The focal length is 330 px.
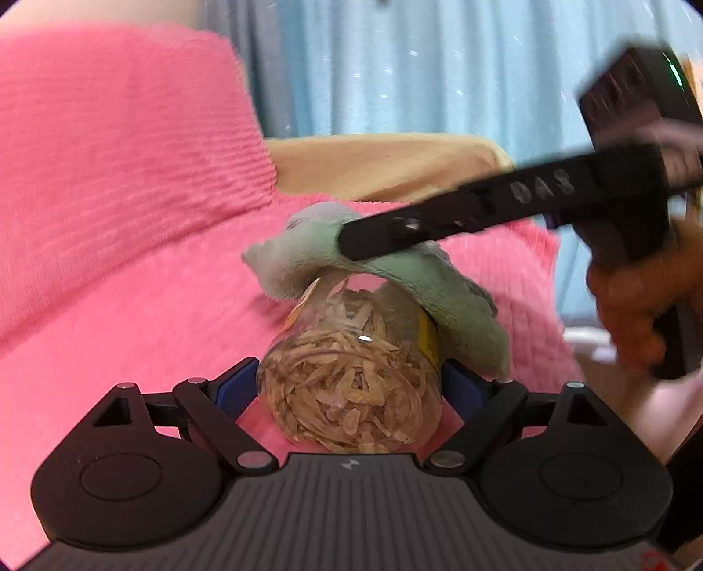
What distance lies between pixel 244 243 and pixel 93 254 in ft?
0.772

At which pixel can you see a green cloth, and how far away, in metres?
[439,293], 0.138 metres

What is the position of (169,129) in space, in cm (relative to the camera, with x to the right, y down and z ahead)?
(-31.1, -26.8, 45.4)

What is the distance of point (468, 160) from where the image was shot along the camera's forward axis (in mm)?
609

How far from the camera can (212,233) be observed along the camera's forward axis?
1.758 ft

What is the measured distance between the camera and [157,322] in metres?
0.281

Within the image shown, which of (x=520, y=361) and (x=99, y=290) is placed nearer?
(x=520, y=361)

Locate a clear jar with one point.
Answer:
[351,383]

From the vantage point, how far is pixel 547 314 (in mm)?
300

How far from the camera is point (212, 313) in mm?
295

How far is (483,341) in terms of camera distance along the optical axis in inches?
5.28

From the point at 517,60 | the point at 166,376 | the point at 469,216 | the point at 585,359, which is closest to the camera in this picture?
the point at 469,216

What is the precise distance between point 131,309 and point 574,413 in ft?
1.270

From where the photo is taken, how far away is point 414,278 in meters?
0.139

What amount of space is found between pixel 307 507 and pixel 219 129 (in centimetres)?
67.8

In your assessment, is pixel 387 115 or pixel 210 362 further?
pixel 387 115

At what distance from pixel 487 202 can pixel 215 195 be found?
578 mm

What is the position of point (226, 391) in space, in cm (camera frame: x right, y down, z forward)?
(-4.3, 3.6, 10.4)

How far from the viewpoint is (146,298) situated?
12.83 inches
